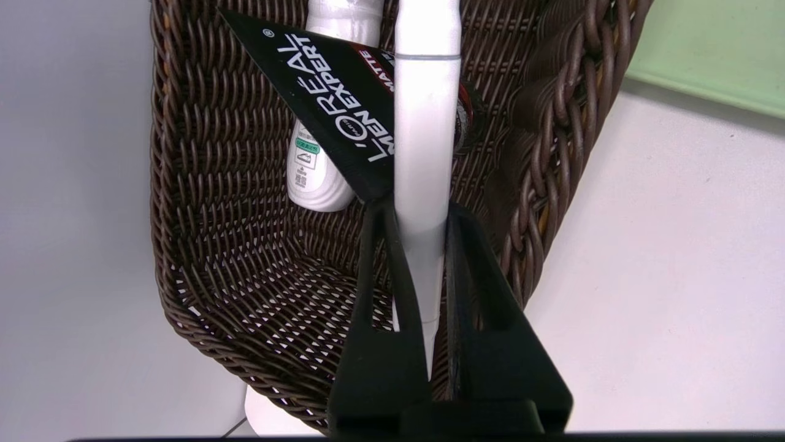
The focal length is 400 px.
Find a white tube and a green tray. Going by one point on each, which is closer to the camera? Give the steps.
White tube: pixel (429, 17), depth ≈ 11.8 cm
Green tray: pixel (709, 54), depth ≈ 17.5 cm
Comparison: 11.8 < 17.5
Closer to the camera: white tube
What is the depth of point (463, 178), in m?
0.234
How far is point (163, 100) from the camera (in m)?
0.197
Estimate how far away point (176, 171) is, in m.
0.214
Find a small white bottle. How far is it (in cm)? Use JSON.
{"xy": [341, 19], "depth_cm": 20.1}
